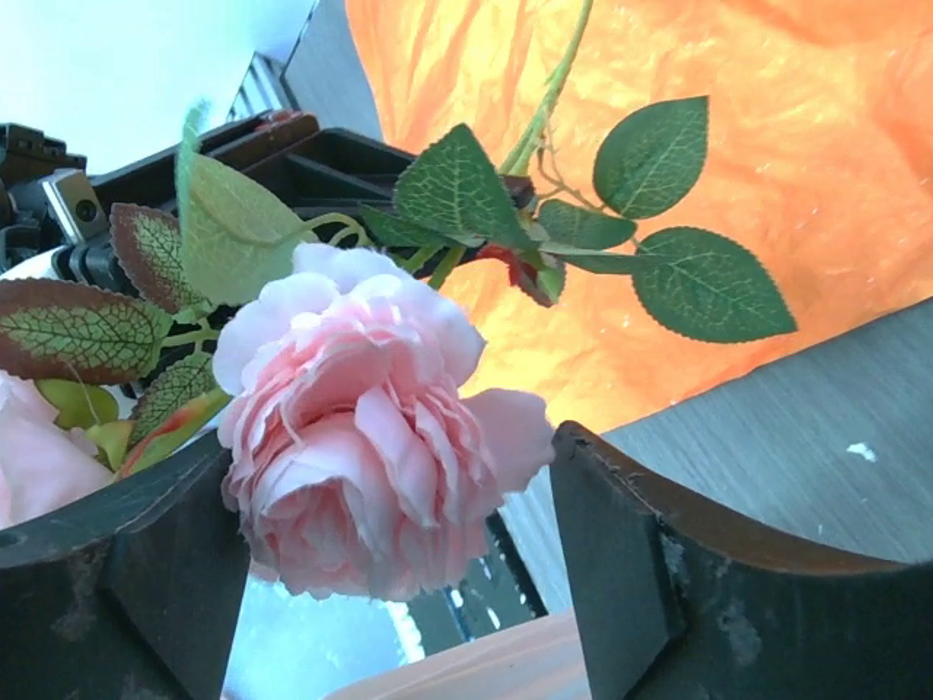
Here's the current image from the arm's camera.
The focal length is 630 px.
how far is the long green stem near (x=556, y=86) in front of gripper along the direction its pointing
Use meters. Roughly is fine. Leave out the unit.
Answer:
0.28
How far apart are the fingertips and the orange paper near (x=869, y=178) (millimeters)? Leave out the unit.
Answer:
232
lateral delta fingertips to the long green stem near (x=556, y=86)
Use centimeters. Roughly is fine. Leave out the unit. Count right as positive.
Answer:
+8
